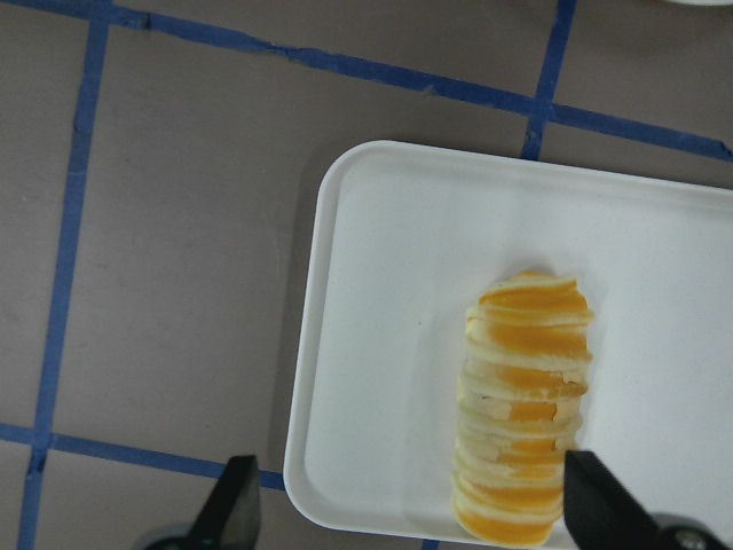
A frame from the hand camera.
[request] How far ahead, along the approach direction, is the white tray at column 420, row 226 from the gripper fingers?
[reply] 14.1cm
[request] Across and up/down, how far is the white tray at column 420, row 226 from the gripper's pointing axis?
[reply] right: 1.6cm, up: 6.9cm
